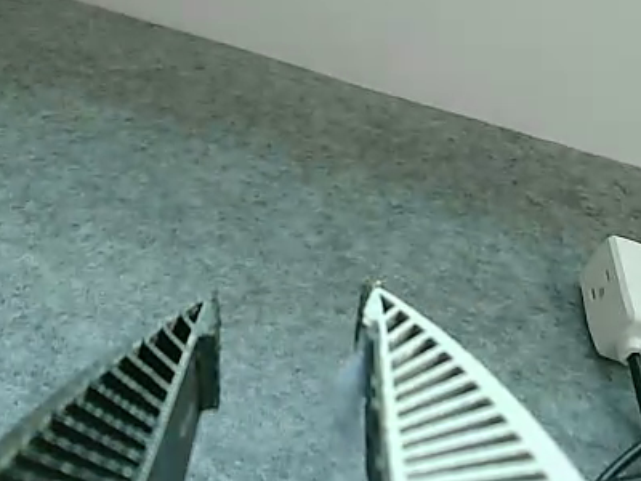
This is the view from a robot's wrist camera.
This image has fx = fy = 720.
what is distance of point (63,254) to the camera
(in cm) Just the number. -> 31.3
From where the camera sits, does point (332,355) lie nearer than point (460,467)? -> No.
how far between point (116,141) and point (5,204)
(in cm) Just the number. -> 7.8
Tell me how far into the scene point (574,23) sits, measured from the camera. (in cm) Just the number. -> 44.1
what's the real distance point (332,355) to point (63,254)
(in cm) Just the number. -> 12.7
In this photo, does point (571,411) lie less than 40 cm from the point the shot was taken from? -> Yes.
